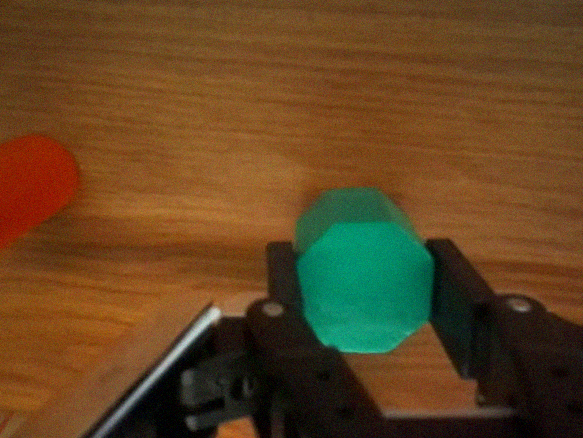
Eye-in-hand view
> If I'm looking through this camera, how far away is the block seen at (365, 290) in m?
0.16 meters
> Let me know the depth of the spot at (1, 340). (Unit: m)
0.25 meters
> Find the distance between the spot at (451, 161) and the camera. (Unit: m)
0.21 meters
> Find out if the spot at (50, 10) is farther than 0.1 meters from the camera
yes
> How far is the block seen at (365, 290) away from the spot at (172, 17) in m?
0.12 meters
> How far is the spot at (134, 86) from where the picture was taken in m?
0.21 meters
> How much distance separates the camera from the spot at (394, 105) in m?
0.21 meters
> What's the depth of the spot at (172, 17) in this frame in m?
0.20 meters
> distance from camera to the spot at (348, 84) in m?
0.21 meters
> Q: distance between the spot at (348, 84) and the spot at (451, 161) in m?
0.05 meters
